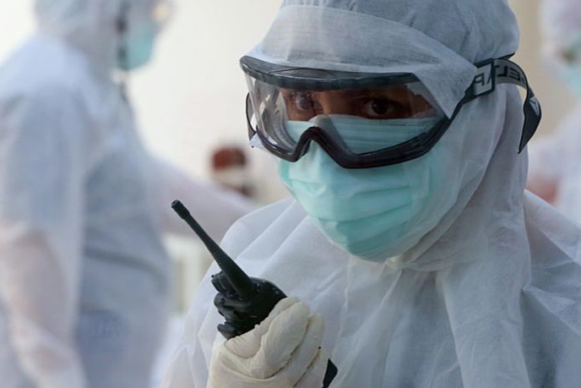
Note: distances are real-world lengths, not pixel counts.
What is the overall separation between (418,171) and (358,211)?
62mm

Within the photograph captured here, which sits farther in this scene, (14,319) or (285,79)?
(14,319)

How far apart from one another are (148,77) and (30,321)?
1.41 meters

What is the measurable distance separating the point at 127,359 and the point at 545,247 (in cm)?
242

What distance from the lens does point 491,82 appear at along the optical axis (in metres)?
1.94

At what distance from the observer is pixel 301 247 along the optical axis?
83.7 inches

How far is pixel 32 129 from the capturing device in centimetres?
409

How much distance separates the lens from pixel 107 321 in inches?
173

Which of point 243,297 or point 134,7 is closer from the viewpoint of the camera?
point 243,297

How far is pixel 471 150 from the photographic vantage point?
1.96 meters

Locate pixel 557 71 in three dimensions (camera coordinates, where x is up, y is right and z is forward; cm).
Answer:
(28, 62, 521)

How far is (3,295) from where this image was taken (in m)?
4.27

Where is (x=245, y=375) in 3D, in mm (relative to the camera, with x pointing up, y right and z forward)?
(-146, -36, 1819)

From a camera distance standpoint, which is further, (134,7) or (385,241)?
(134,7)

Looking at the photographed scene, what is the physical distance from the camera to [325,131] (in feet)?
6.34

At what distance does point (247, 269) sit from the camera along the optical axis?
2134 mm

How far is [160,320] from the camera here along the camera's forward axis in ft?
14.9

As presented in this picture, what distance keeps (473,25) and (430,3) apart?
59 mm

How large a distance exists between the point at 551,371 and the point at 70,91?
2345 millimetres

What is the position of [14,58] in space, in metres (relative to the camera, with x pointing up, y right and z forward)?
(0.26, -0.53, 4.30)

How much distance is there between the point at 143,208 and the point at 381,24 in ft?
8.55
